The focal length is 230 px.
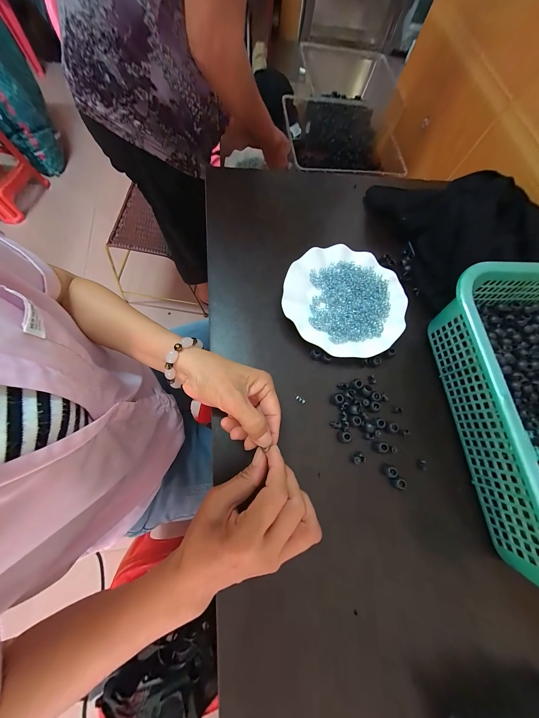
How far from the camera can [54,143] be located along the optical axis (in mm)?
1139

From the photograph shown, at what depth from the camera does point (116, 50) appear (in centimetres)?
32.4

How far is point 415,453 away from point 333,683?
264 millimetres

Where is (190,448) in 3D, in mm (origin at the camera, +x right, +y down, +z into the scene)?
(-149, 168, 430)

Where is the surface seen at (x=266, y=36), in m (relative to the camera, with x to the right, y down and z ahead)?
(-0.014, -1.809, 1.282)

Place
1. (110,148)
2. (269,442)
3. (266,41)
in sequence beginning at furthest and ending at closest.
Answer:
(266,41)
(110,148)
(269,442)

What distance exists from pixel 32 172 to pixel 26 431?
1654 millimetres

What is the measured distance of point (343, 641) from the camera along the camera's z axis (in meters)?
0.274

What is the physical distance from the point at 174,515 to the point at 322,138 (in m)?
1.105

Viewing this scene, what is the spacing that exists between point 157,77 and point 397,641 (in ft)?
2.744

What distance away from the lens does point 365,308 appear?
1.120 ft

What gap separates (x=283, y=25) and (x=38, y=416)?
219.6cm

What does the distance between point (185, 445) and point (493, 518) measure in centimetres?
45.0

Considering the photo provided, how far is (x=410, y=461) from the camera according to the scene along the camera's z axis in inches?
12.07

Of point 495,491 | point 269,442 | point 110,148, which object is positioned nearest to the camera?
point 269,442

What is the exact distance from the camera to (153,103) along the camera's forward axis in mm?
370

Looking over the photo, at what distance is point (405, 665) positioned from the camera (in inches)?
10.11

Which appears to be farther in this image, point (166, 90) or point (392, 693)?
point (166, 90)

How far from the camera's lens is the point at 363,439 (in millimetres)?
311

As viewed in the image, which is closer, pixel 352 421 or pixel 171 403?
pixel 352 421

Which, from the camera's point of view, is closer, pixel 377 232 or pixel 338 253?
pixel 338 253

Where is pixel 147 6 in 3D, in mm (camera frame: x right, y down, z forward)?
(-162, -471, 305)

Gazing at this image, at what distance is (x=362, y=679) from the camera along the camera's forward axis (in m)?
0.248
